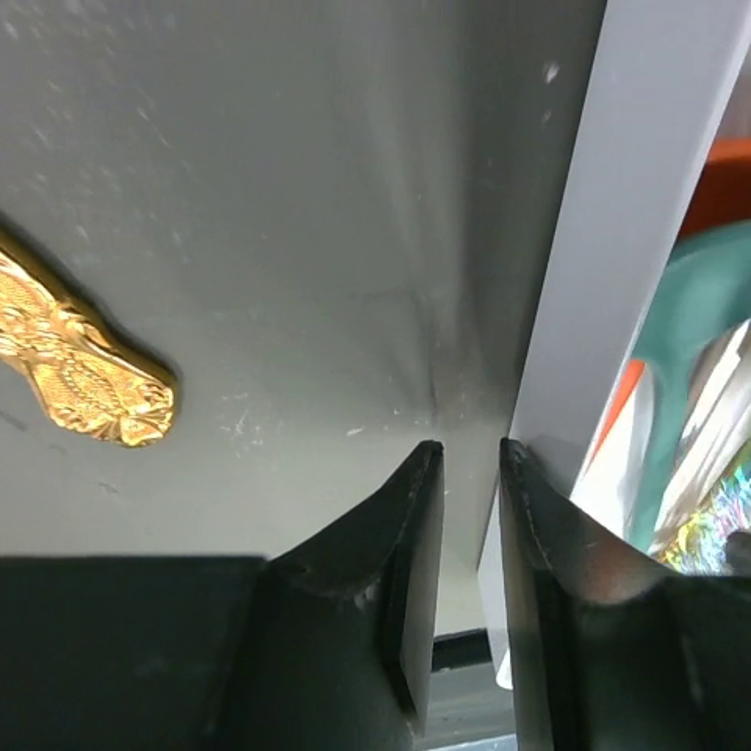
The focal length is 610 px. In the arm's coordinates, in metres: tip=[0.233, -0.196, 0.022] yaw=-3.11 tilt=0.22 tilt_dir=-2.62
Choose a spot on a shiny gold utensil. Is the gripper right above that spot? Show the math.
Shiny gold utensil: at (100, 390)
Where the gripper would land: (460, 423)
Gap right in the image ≈ -0.076 m
Gap up in the image ≈ 0.030 m
Image right, in the arm's axes = (cos(yaw), sin(yaw)) = (cos(-3.11), sin(-3.11)) = (-1.000, -0.032)
Image up, in the arm's axes = (-sin(yaw), cos(yaw)) = (0.032, -1.000)
Move = gap right · image right + gap up · image up = -0.076 · (-1.000, -0.032) + 0.030 · (0.032, -1.000) = (0.077, -0.028) m
Goal = tip + move = (0.233, -0.196) + (0.077, -0.028) = (0.310, -0.224) m
Length of the move = √(0.077² + (-0.028)²) = 0.082 m
Lined up (within 0.02 m)? 0.082 ≥ 0.02, so no
